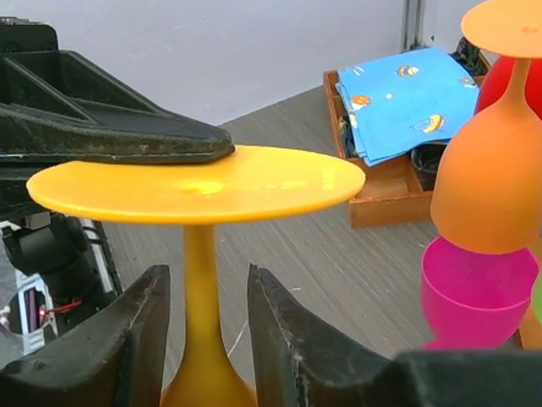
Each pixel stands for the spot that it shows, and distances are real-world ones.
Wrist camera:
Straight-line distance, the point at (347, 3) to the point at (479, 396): 38.7 in.
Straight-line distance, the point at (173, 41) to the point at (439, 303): 24.8 in.
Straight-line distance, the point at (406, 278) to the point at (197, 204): 20.9 in.
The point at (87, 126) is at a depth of 4.9 in.
